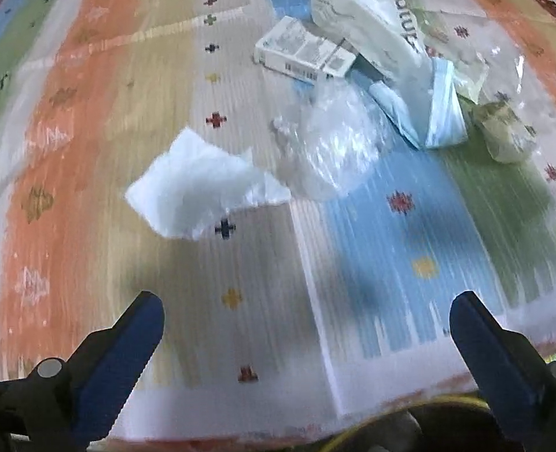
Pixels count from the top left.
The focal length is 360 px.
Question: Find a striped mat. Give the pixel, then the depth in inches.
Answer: (81, 139), 12.9 inches

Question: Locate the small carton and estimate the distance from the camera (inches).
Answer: (301, 51), 13.1 inches

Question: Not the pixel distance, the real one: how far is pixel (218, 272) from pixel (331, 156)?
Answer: 4.7 inches

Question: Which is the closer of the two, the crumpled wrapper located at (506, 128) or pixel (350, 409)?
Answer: pixel (350, 409)

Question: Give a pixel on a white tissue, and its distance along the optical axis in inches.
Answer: (203, 191), 10.8 inches

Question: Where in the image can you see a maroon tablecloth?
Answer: There isn't a maroon tablecloth in this view.

